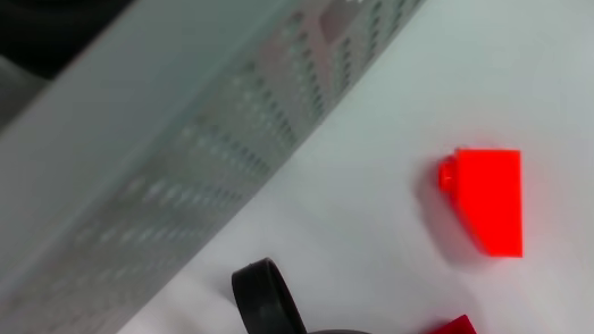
- lens-to-red wedge distance: 8.0 inches
- the red wedge physical width: 0.9 inches
- the red wedge max extent: 1.3 inches
